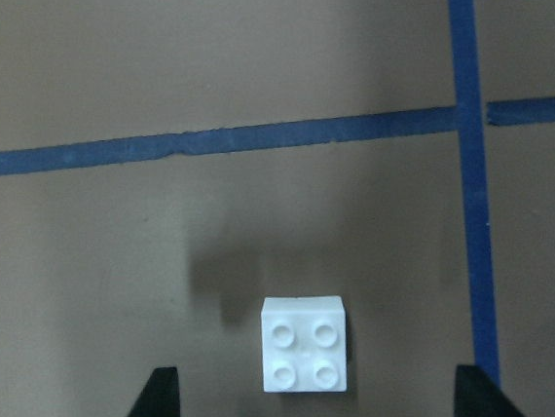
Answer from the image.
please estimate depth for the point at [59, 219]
About 19.2 cm from the camera.
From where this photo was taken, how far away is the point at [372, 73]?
Roughly 17.9 cm from the viewpoint.
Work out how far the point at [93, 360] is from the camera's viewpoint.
About 19.7 cm.
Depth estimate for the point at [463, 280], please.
Its depth is about 18.3 cm.
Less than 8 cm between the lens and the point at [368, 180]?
No
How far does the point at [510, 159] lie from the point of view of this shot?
The point at [510, 159] sits about 17.8 cm away.
